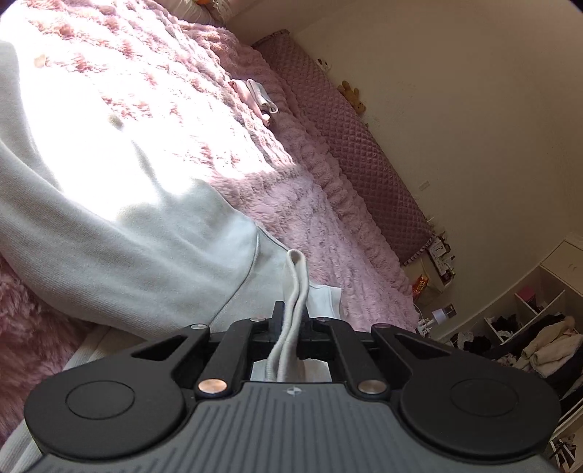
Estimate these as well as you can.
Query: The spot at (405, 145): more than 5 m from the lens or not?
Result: No.
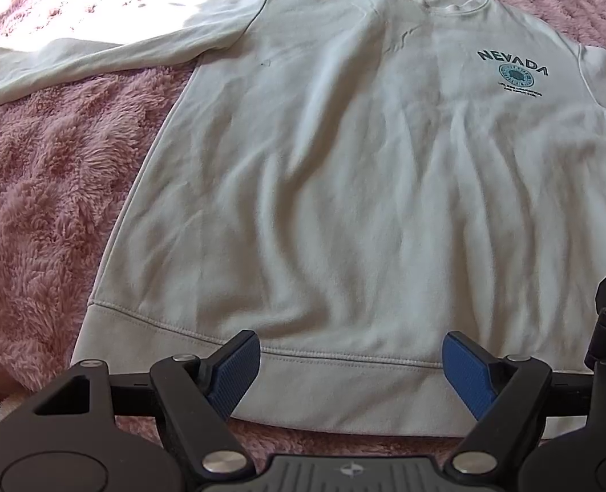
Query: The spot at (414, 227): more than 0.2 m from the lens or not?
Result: Yes.
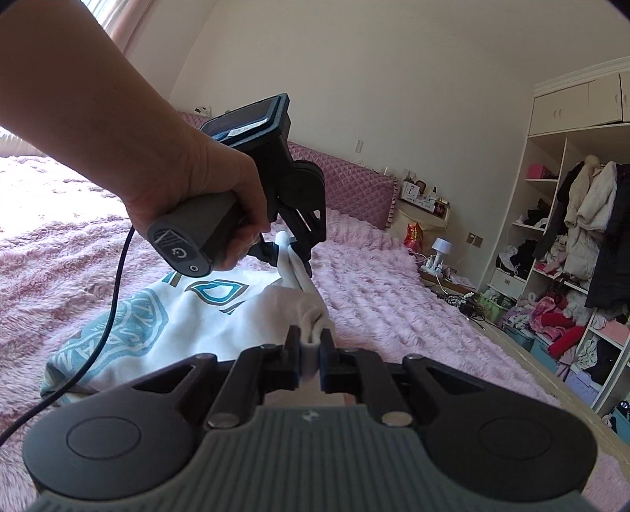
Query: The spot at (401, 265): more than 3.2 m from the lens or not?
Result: No.
